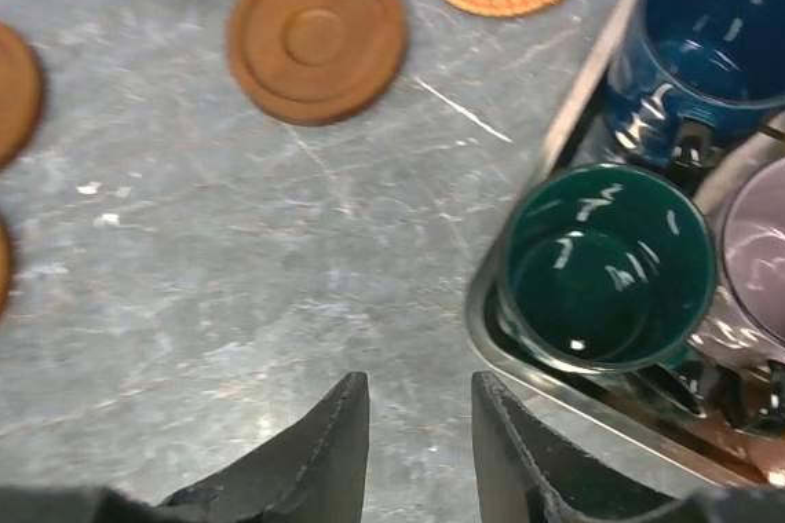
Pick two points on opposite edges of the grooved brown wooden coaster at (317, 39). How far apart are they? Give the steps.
Real size ≈ 10.7 cm
Edge pixels: (227, 54), (402, 54)
Apparent size = 402 − 227 = 175 px
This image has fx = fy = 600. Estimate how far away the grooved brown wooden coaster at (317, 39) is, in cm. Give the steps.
Distance from the camera = focal length × real size / apparent size = 600 × 10.7 / 175 = 36.7 cm
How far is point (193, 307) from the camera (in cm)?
34.4
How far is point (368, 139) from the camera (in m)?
0.351
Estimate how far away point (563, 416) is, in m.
0.320
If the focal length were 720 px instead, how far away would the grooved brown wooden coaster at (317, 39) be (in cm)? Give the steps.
Distance from the camera = focal length × real size / apparent size = 720 × 10.7 / 175 = 44.0 cm
